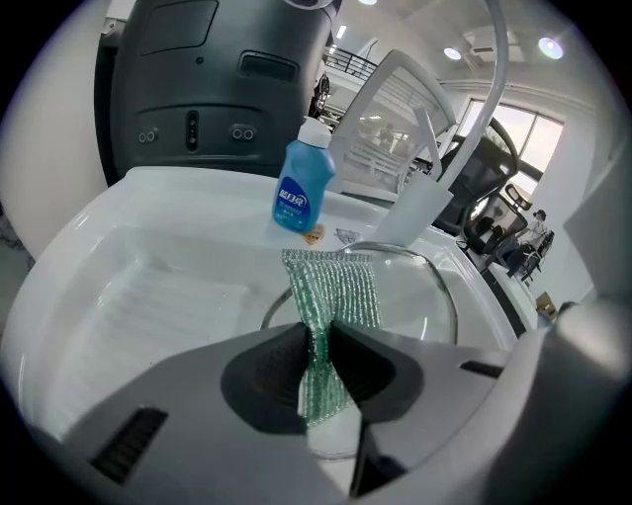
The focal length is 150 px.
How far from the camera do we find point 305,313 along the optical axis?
100 mm

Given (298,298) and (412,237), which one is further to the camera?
(412,237)

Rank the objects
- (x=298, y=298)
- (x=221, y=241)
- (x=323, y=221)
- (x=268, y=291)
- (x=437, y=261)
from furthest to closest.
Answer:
(x=437, y=261), (x=323, y=221), (x=268, y=291), (x=221, y=241), (x=298, y=298)

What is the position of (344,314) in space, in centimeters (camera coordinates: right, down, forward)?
(2.2, 4.8, 10.8)

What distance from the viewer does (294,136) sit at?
0.326 meters

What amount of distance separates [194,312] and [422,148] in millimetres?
903

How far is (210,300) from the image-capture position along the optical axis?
0.145 meters

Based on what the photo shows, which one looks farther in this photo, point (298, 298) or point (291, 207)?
point (291, 207)

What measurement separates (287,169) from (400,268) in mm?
193

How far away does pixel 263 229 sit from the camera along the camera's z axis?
165 millimetres

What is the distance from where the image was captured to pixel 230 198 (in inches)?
6.86

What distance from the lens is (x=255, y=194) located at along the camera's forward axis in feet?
0.624

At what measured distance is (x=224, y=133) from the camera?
0.806 ft

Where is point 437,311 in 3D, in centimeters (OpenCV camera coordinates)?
(24.7, 12.1, 24.4)

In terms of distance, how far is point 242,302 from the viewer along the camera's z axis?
0.159m

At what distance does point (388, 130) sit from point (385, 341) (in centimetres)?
62.3

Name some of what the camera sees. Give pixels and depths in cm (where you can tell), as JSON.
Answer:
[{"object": "lid", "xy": [424, 287]}, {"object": "cloth", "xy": [335, 291], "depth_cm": 11.0}]

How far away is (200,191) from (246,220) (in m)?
0.085
